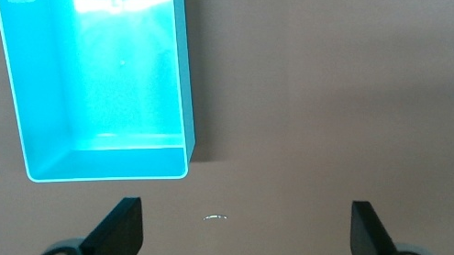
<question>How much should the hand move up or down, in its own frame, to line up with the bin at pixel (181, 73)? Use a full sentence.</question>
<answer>The TCP, moving up or down in gripper coordinates to center on the bin at pixel (181, 73), needs to go 1.9 inches up.</answer>
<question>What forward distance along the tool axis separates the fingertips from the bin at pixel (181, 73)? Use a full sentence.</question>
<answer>Projected onto the approach axis, the distance from the fingertips to the bin at pixel (181, 73) comes to 14.2 inches.</answer>
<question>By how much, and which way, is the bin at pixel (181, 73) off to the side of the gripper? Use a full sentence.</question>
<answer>The left/right displacement of the bin at pixel (181, 73) relative to the tool tip is 4.7 inches left.</answer>
